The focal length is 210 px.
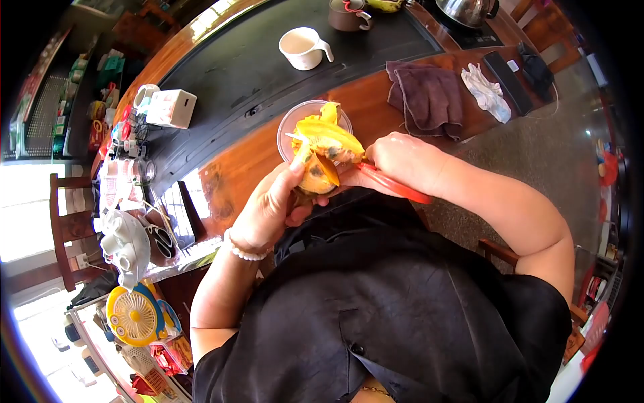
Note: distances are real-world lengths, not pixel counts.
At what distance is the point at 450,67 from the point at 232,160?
498 millimetres

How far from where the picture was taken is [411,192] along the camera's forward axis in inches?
8.00

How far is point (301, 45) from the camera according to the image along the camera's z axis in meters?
0.33

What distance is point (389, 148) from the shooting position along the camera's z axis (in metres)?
0.22

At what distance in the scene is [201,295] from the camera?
0.828 ft

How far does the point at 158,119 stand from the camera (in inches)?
14.44

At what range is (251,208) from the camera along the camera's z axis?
0.22m

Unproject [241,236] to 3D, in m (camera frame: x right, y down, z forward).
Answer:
(-0.084, 0.035, 0.223)

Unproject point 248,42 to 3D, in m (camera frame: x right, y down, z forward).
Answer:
(-0.168, -0.410, 0.381)

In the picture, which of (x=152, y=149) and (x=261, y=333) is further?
(x=152, y=149)

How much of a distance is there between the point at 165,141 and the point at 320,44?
1.557ft

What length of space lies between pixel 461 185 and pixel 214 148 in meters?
0.46

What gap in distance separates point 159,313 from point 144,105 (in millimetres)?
738

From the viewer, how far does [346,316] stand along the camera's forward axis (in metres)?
0.18

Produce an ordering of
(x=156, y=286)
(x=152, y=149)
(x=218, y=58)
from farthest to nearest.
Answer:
(x=156, y=286)
(x=152, y=149)
(x=218, y=58)

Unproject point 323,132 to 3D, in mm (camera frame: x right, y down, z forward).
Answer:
(10, -90, 245)

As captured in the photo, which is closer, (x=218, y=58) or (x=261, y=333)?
(x=261, y=333)

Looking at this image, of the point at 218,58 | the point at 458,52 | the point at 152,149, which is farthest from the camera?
the point at 152,149

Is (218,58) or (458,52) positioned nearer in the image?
(458,52)

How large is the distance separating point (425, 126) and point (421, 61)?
6.00 inches

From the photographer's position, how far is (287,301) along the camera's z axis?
224 mm

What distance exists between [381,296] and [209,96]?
545 millimetres

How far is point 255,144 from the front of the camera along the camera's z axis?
0.38 m
